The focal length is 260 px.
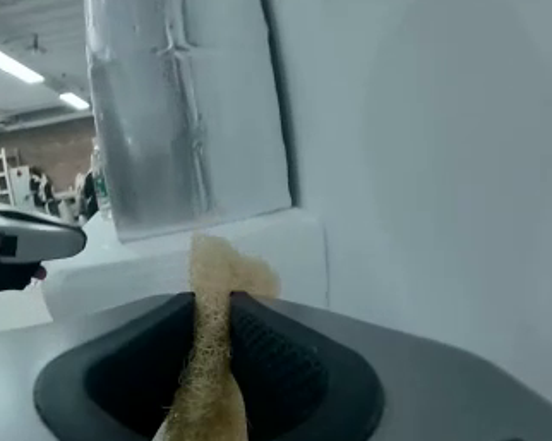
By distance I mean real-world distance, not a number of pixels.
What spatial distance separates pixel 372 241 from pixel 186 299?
0.336 m

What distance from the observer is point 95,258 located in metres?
0.359

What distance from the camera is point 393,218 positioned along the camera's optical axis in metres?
0.346

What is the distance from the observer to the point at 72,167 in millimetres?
4055

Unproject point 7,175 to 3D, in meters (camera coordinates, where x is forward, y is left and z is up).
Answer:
(3.438, 5.336, 0.646)

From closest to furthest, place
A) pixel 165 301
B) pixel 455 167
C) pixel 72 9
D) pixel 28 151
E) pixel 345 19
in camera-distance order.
pixel 165 301, pixel 455 167, pixel 345 19, pixel 72 9, pixel 28 151

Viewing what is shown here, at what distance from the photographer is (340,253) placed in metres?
0.466

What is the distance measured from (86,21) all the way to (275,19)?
0.377 m

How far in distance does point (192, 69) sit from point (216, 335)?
1.469ft

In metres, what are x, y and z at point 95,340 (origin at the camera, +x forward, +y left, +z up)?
(0.063, 0.050, -0.038)

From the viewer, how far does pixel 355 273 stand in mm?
440

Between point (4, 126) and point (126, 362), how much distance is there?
631.1 cm

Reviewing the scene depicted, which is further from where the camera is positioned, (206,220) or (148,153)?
(206,220)

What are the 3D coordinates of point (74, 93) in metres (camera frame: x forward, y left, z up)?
(2.943, 3.134, 1.930)

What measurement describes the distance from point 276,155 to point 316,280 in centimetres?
25.4

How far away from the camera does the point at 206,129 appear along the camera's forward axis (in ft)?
1.435

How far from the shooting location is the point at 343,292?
0.482m

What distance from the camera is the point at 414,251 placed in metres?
0.327

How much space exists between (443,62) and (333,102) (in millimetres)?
184

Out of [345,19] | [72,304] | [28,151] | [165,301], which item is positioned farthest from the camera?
[28,151]

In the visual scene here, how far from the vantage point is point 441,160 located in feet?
0.864

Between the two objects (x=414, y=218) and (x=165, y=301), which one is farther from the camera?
(x=414, y=218)

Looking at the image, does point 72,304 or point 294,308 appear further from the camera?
point 72,304
